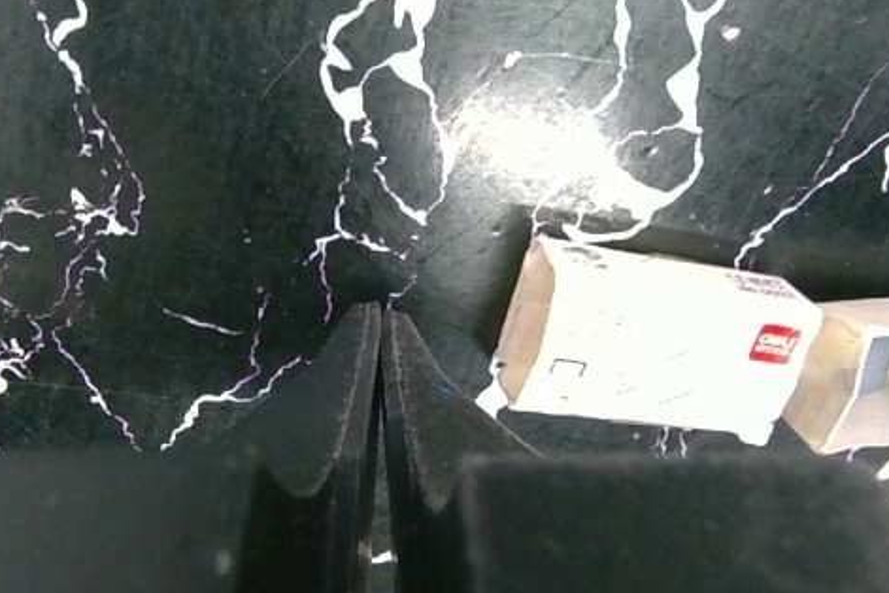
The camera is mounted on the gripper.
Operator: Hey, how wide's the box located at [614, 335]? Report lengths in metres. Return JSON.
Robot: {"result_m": 0.032}
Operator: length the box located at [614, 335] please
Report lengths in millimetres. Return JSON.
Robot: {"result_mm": 57}
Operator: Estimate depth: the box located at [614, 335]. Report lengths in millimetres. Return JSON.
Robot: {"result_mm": 135}
